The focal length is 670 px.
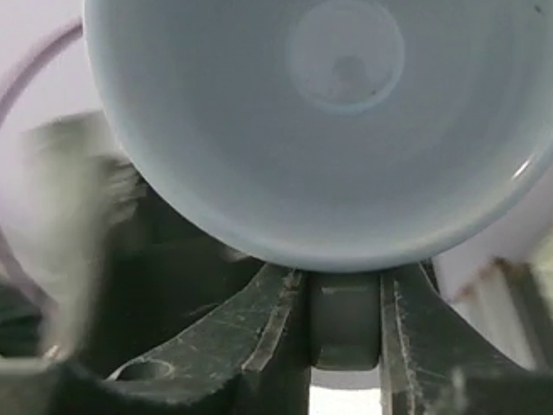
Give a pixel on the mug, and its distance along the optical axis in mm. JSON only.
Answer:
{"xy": [339, 9], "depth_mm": 140}

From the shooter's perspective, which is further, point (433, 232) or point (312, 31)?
point (312, 31)

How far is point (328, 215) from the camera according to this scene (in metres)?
0.128

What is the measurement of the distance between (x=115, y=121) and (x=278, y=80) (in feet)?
0.123

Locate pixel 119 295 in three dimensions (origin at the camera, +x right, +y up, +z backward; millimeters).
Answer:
(-50, -28, -228)

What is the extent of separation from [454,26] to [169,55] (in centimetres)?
5.7

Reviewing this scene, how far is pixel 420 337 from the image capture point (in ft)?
0.283

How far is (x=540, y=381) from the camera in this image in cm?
3.3

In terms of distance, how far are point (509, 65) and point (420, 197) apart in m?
0.032

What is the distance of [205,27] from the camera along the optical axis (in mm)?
132

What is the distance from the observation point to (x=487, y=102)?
0.127 metres

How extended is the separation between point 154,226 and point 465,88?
150mm

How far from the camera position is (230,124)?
135 mm

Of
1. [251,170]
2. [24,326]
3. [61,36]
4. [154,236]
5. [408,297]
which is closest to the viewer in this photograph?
[408,297]

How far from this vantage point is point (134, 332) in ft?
0.762

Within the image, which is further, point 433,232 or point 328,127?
point 328,127

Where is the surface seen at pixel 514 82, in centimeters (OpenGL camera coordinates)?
(4.6, 2.4, -12.4)

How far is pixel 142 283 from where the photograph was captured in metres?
0.240
